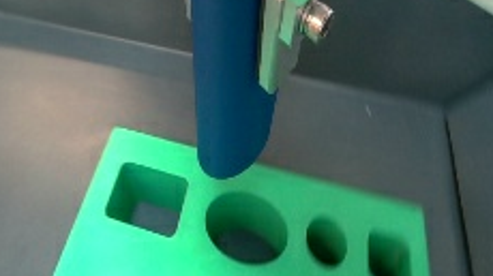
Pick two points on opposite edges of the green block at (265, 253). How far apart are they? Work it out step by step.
Actual size: about 23.7 cm
Opposite edges: (63, 253), (425, 253)
Size in the image = 425 - 63 = 362 px
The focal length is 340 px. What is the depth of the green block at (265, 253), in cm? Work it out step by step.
Depth = focal length * actual size / size in the image = 340 * 23.7 / 362 = 22.3 cm
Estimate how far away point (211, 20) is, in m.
0.13
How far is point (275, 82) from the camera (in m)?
0.14
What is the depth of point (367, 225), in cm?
22.6
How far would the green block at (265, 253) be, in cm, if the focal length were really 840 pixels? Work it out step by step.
Depth = focal length * actual size / size in the image = 840 * 23.7 / 362 = 55.0 cm
